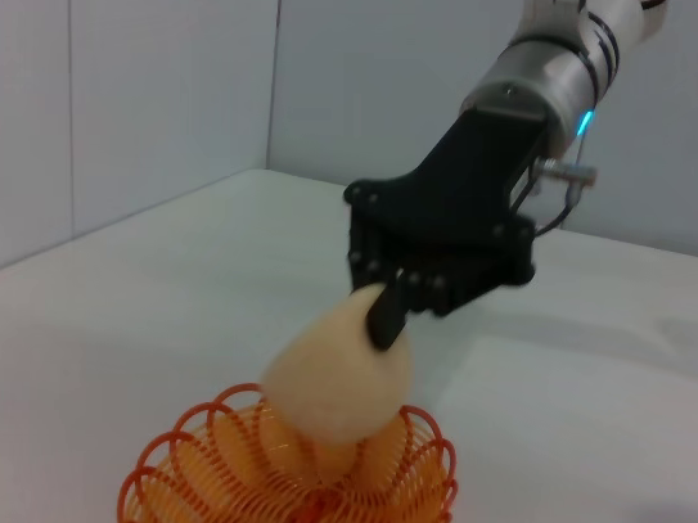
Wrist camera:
Pick the nearer of the surface at (508, 338) and the basket at pixel (288, 515). Answer in JSON.
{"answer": "basket at pixel (288, 515)"}

Distance from the basket at pixel (288, 515) to the surface at (178, 138) (cm)? No need to be exact. Answer in JSON.
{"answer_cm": 49}

Compute the depth of the surface at (595, 159) in camera coordinates. Measure in cm. No need to be exact. Answer in JSON.
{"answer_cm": 84}

